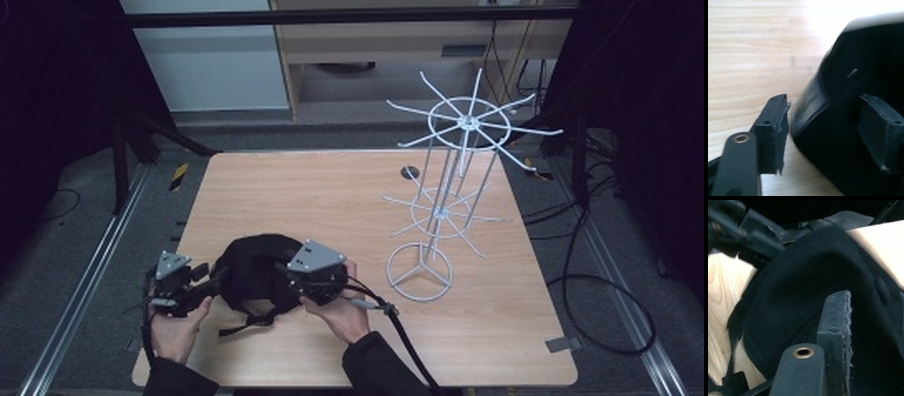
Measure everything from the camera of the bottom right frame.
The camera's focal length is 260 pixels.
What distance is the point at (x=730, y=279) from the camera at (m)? ~0.337 meters.
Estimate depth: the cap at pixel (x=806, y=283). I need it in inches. ~7.0 inches.
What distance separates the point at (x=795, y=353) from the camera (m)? ~0.070 meters.
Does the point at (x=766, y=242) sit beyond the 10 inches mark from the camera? No.
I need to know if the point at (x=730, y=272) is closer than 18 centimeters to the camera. No.
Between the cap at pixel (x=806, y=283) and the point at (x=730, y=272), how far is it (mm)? ~196 millimeters.
